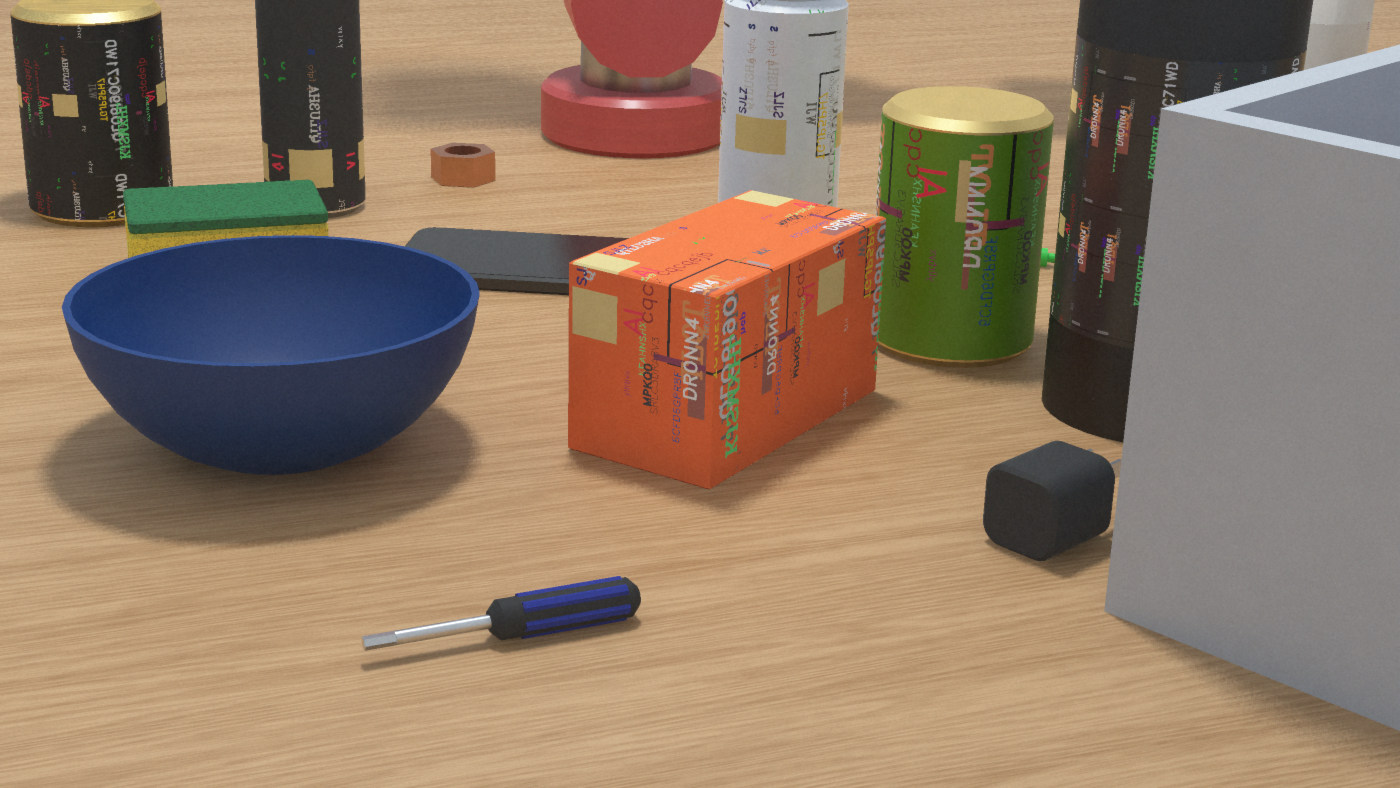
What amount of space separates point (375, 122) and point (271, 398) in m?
0.59

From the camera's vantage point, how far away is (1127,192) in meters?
0.78

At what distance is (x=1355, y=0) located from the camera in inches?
41.10

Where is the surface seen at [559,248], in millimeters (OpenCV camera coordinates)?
(-70, -72, 1004)

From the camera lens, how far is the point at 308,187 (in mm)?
984

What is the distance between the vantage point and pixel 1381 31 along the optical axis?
1.65 metres

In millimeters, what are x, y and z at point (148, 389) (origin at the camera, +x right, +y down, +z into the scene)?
(-193, -2, 707)

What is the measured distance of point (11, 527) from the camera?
70.8 cm

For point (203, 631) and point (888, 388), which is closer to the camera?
point (203, 631)

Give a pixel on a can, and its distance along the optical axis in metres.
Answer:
(90, 106), 1.016 metres

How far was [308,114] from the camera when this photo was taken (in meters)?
1.04

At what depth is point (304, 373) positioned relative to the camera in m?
0.70

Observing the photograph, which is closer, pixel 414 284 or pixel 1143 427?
pixel 1143 427

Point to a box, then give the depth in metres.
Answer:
(723, 334), 0.737 metres

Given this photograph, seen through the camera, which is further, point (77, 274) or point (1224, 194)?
point (77, 274)

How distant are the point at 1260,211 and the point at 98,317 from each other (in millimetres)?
438

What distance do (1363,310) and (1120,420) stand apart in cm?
23.2

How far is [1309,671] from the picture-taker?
2.039 feet

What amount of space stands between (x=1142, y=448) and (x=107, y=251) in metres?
0.57
